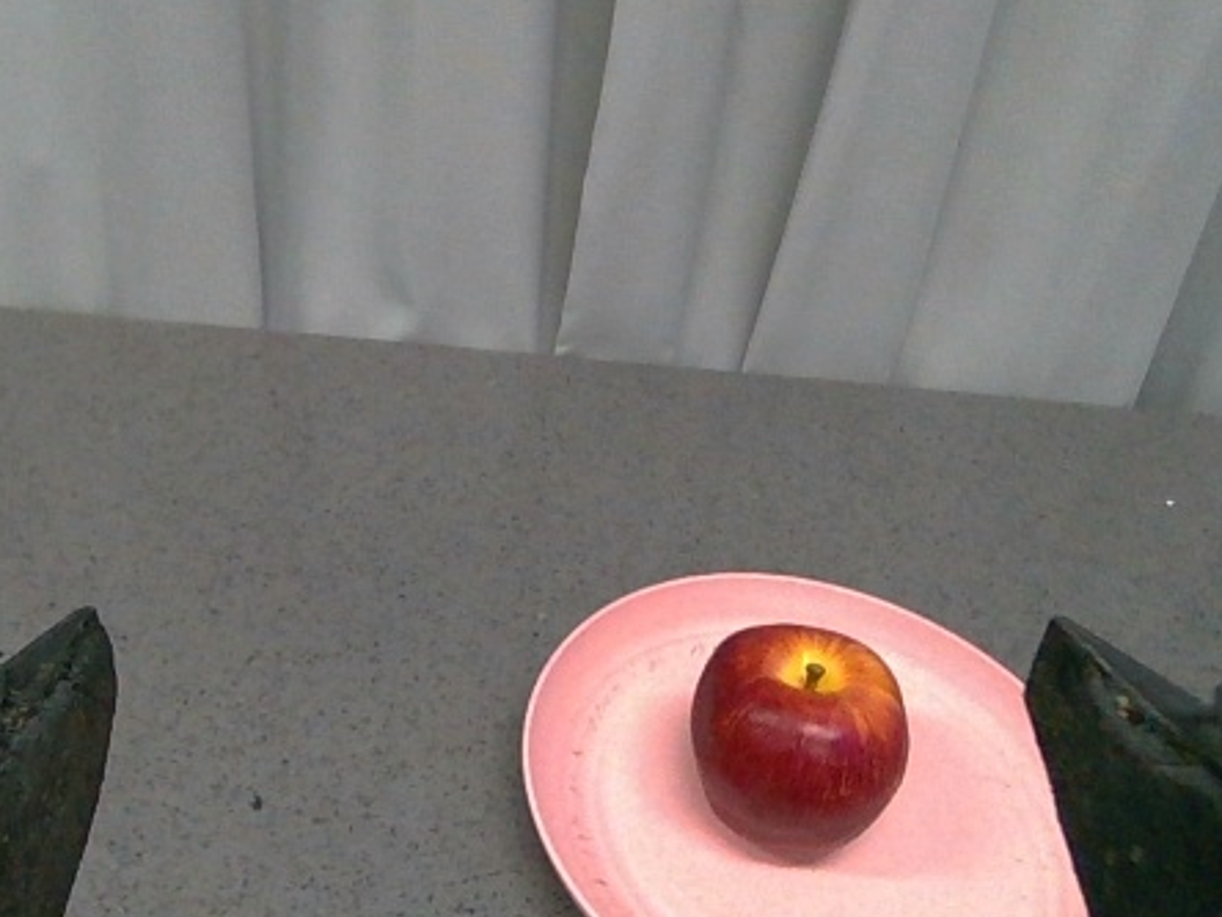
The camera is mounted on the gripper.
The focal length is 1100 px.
Is it true that the apple is anywhere but the left half of the image?
A) no B) yes
B
If x were measured rightward from the left edge, which of the apple and the image centre would have the higher x, the object or the centre?
A) the object B) the centre
A
